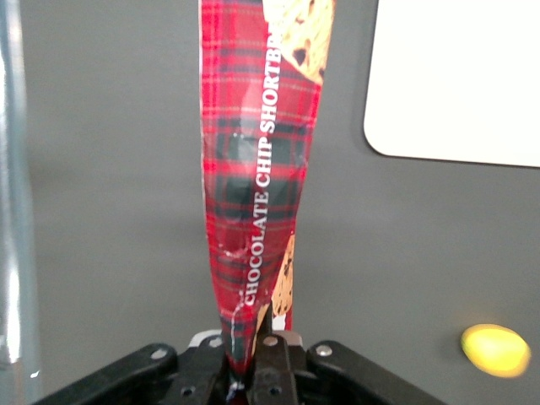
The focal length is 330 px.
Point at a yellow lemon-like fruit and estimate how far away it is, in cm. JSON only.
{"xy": [494, 348], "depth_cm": 43.2}
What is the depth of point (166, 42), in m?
0.376
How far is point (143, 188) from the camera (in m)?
0.408
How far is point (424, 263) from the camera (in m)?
0.445
